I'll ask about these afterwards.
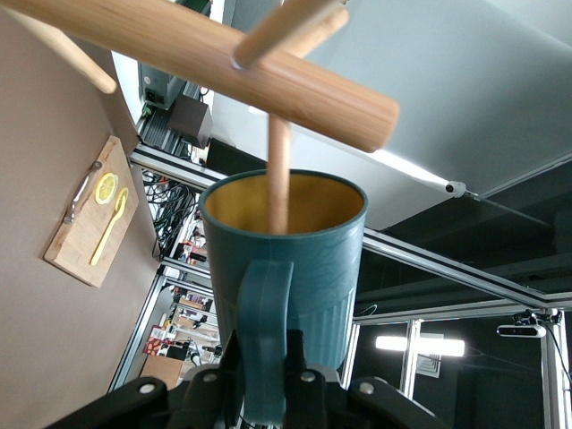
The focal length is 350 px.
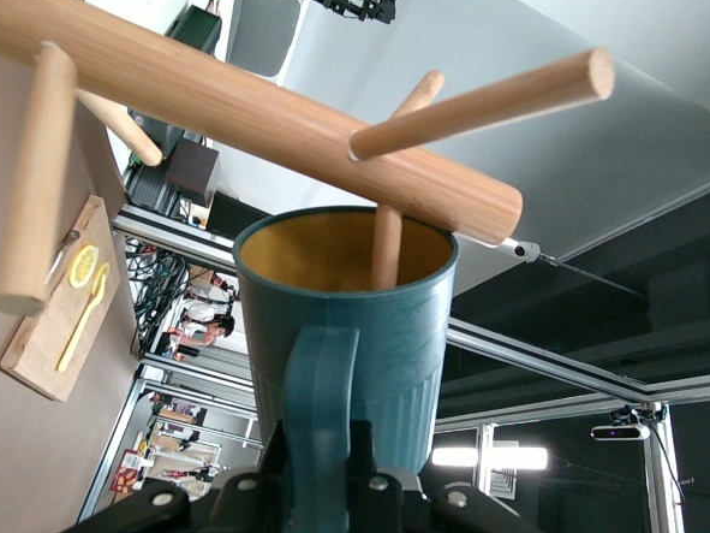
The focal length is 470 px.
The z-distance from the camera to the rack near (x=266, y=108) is 0.145 meters.
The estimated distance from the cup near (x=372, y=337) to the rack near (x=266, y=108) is 0.078 meters.
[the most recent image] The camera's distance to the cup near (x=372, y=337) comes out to 0.136 meters.
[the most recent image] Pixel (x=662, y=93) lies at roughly 2.388 meters from the camera.
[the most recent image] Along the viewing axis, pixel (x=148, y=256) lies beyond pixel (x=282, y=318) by 0.978 meters.
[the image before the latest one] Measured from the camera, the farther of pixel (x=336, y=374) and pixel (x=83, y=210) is pixel (x=83, y=210).
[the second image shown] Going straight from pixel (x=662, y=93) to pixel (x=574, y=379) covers 2.094 meters.
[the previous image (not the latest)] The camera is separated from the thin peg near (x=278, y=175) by 0.153 meters.
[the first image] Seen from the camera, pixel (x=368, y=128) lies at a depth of 0.139 meters.
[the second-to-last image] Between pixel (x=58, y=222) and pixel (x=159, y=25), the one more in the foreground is pixel (x=159, y=25).
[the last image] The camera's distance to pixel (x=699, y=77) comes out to 2.186 meters.
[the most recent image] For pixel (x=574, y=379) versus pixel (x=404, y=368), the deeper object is pixel (x=574, y=379).
